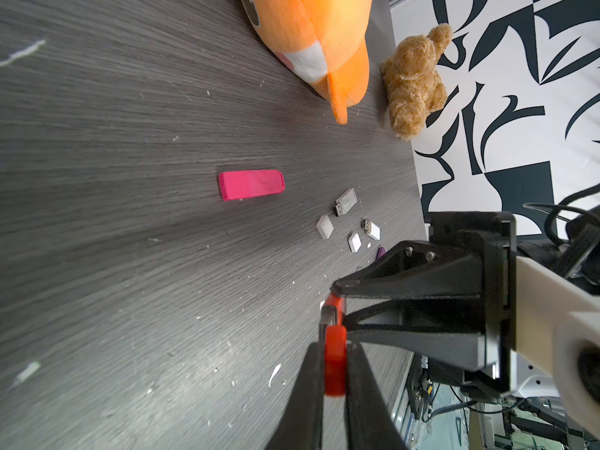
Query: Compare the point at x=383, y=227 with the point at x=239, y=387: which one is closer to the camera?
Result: point at x=239, y=387
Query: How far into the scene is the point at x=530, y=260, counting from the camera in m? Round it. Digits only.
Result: 0.13
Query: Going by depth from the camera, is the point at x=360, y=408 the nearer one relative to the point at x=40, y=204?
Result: yes
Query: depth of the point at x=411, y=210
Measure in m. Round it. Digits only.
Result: 0.57
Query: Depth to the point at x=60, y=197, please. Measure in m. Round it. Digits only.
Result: 0.12
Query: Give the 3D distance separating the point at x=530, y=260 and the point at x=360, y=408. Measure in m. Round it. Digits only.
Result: 0.13
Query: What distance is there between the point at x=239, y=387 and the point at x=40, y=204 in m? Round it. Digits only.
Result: 0.14
